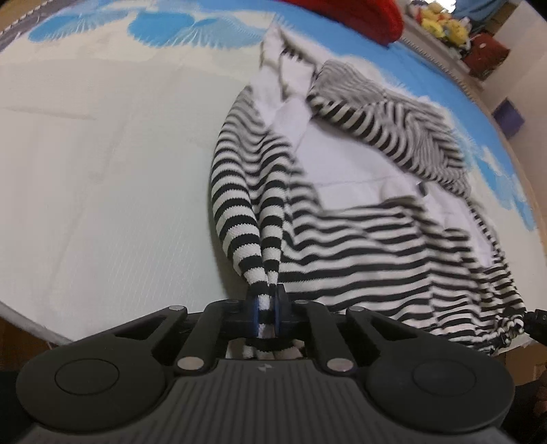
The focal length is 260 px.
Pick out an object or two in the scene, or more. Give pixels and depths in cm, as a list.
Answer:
- pale bedsheet (103, 170): 19.4 cm
- striped garment (342, 239): 23.3 cm

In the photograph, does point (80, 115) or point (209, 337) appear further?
point (80, 115)

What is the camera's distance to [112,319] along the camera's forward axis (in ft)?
0.50

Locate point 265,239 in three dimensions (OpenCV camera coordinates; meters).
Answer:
(-0.001, 0.007, 0.174)

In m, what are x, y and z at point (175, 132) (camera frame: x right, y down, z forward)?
(-0.093, -0.099, 0.236)

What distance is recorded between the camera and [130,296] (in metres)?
0.16

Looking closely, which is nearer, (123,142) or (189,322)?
(189,322)

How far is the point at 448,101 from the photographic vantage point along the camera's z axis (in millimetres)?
673

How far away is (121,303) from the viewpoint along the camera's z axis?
0.521 feet

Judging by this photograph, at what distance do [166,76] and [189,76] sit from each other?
3.1cm

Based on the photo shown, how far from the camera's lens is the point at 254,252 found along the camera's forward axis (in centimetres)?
15.6

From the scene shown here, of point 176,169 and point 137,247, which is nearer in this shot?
point 137,247

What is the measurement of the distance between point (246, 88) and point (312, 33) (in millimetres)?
402

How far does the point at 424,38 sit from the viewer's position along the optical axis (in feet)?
3.01

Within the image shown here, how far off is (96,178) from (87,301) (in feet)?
0.36

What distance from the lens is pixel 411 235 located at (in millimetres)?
256

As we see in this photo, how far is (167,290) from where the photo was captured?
174mm

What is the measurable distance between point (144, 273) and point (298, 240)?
0.13m
